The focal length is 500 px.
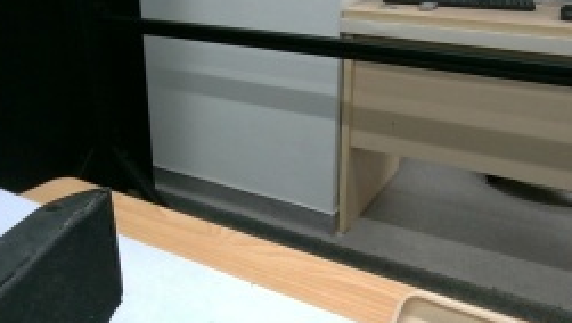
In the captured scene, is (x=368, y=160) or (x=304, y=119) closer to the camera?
(x=304, y=119)

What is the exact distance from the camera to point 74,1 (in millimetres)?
1442

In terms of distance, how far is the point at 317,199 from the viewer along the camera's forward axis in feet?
5.511

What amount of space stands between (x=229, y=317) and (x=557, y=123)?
1117mm

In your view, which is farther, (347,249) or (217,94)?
(217,94)

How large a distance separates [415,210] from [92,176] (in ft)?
3.774

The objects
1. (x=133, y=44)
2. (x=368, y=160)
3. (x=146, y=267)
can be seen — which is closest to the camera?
(x=146, y=267)

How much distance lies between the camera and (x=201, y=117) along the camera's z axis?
1.804 meters

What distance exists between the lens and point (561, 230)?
5.547 feet

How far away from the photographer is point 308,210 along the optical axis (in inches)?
67.08

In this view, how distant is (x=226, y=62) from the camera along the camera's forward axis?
1.668m

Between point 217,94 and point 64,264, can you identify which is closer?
point 64,264

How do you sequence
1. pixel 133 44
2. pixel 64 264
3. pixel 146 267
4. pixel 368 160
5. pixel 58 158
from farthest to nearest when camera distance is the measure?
pixel 368 160 → pixel 58 158 → pixel 133 44 → pixel 146 267 → pixel 64 264

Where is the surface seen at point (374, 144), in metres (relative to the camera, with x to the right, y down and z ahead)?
(0.277, -0.053, 1.536)

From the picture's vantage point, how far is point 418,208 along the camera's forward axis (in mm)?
1844

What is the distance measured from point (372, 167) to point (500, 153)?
1.784 feet

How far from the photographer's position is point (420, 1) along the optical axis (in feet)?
4.813

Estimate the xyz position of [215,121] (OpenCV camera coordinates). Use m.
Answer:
(-0.249, -0.141, 1.777)

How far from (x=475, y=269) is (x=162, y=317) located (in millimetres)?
1284

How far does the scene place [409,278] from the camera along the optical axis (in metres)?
1.461

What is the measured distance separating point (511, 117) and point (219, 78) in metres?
0.933

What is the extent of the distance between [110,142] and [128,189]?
195 mm

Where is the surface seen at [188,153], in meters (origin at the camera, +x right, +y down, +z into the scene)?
(-0.371, -0.030, 1.905)
